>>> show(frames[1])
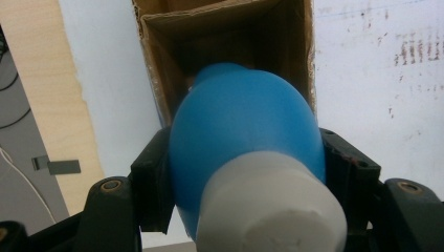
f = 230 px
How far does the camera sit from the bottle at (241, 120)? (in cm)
7.3

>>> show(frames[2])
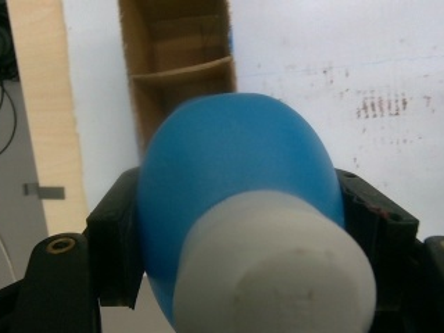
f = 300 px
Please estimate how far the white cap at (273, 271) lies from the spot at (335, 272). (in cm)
1.1

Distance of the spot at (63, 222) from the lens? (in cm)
49.2

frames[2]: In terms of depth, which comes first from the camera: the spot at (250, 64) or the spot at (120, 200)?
spot at (120, 200)

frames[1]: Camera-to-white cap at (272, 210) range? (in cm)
4.9

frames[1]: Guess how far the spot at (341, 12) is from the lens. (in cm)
28.7

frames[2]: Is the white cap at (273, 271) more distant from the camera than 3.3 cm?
yes

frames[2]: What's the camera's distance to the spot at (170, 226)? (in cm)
7.5

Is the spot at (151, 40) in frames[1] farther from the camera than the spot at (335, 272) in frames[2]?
yes

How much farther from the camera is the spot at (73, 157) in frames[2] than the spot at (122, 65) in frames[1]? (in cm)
17.4

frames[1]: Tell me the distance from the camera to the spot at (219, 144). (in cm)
7.1

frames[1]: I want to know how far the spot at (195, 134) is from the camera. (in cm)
7.6

